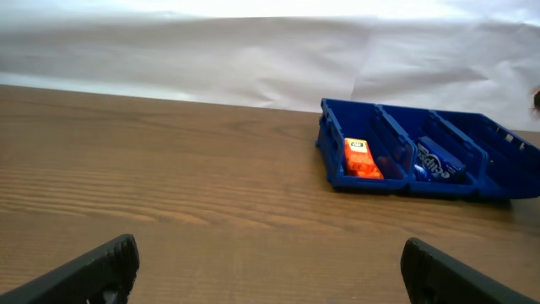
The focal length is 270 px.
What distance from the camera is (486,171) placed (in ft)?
1.522

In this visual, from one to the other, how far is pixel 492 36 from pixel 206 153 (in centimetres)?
60.1

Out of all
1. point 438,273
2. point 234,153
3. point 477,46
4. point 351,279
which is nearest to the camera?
point 438,273

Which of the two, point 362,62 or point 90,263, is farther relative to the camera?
point 362,62

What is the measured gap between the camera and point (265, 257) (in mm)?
289

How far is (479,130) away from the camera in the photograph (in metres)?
0.484

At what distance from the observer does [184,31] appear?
533 mm

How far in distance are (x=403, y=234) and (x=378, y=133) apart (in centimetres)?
17.7

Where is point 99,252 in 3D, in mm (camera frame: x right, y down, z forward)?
(-50, 30, 82)

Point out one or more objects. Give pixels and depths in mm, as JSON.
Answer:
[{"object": "white backdrop", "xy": [252, 51], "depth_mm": 552}, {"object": "tray", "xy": [332, 156], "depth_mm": 396}]

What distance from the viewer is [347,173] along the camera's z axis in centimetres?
39.2

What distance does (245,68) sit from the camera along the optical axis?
0.572 m

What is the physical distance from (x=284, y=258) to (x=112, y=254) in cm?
22.9

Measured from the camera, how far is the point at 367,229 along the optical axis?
0.338m

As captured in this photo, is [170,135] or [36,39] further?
[36,39]

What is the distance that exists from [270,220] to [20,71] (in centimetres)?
63.7

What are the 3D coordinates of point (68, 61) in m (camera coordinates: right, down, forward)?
(-0.409, -0.192, 0.567)

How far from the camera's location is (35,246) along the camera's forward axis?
0.894ft
